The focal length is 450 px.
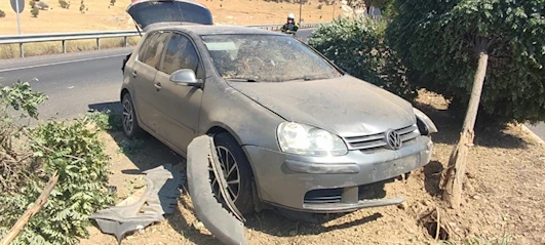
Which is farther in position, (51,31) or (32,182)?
(51,31)

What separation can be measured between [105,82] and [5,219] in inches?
304

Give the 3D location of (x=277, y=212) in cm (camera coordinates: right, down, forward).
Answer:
(4, 75, 377)

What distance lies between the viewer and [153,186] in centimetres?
410

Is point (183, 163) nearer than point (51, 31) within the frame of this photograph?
Yes

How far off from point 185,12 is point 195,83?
460 centimetres

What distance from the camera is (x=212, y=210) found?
3290 millimetres

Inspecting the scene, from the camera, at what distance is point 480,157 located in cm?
545

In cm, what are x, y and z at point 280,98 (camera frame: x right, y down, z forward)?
(6, -19, 365)

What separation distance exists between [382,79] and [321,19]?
5315 cm

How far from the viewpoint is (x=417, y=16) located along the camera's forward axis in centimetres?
604

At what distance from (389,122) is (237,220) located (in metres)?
1.40

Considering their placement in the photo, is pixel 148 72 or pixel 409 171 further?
pixel 148 72

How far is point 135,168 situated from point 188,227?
1526 mm

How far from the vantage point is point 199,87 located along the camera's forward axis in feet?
13.4

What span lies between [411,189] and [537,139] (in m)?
3.30

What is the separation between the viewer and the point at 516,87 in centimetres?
554

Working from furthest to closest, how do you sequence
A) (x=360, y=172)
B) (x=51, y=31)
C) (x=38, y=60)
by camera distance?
(x=51, y=31) > (x=38, y=60) > (x=360, y=172)

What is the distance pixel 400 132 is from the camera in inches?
142

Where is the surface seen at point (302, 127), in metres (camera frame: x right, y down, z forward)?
(0.21, 0.04, 3.29)

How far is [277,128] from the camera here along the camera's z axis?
129 inches

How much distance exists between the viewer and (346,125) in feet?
11.0

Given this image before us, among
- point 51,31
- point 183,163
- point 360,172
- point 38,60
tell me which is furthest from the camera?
point 51,31
